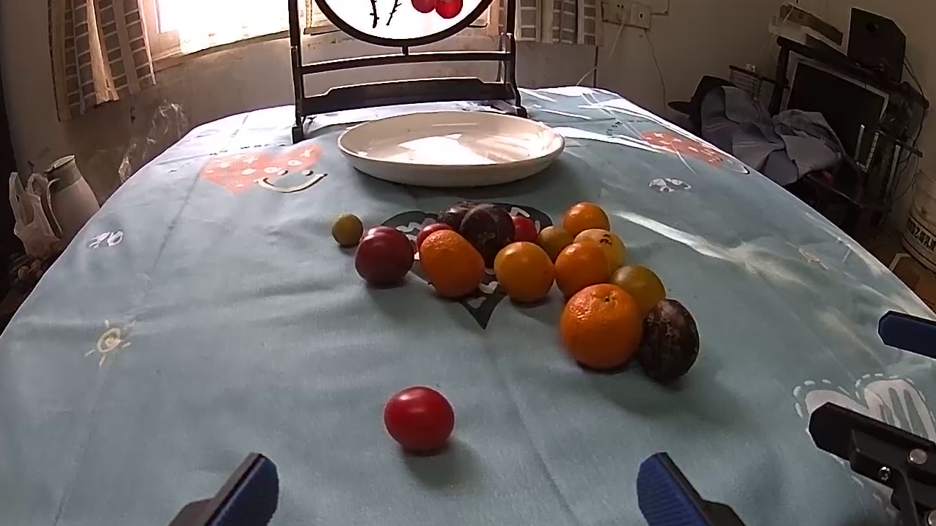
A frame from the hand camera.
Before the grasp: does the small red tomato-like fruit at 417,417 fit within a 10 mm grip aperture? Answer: No
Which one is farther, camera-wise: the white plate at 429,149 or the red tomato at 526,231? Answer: The white plate is the farther one.
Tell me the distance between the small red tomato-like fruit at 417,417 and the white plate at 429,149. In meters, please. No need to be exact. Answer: The distance is about 0.41 m.
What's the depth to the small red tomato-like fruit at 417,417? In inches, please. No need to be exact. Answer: Looks like 7 in.
